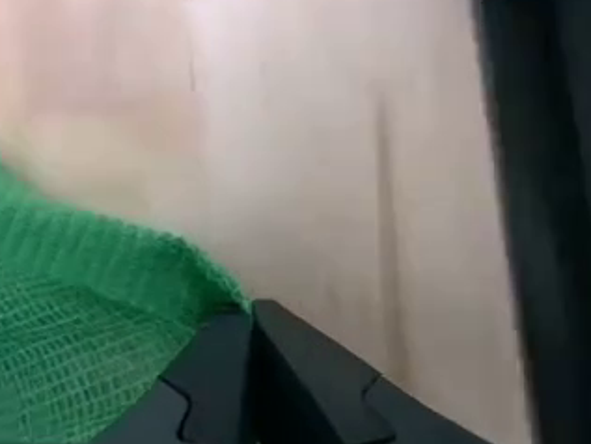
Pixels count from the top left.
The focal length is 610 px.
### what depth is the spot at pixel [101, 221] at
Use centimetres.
11.2

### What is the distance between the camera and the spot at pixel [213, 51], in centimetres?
12.0

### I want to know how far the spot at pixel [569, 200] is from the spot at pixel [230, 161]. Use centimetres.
6.1

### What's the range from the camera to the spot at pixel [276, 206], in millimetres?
118

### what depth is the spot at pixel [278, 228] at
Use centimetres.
11.7

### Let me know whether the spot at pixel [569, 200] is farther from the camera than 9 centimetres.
yes

